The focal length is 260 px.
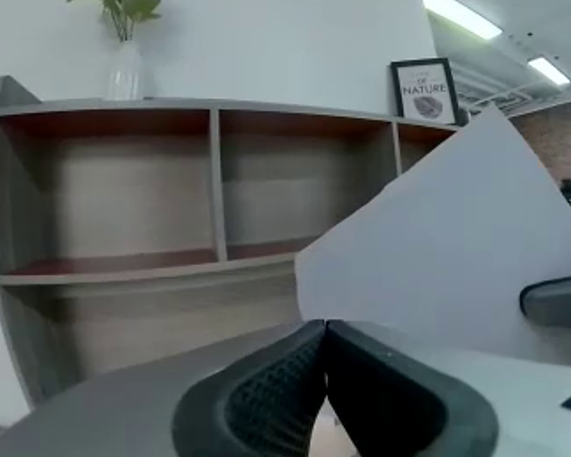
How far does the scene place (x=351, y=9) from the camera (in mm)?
551

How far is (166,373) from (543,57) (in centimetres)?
422.5

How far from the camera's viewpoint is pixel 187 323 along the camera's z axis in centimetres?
48.4

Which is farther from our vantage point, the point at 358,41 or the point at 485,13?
the point at 485,13

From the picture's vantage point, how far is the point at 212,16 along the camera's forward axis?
452 millimetres

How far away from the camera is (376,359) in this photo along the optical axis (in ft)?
0.241

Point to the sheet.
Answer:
[464,246]

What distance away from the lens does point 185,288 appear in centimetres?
47.8

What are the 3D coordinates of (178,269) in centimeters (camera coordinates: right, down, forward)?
(-14.1, 5.5, 34.8)

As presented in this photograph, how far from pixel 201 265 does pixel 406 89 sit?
626mm

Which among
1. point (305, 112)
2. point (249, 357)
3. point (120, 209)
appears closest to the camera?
point (249, 357)

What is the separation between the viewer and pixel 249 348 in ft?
0.280

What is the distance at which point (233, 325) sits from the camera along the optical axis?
51.1cm

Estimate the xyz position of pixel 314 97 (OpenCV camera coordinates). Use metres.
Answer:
(0.059, -0.286, 0.537)

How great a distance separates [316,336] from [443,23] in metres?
3.509

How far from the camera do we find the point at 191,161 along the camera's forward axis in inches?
18.31

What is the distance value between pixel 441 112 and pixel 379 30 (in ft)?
0.960

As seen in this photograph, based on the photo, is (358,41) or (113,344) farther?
(358,41)
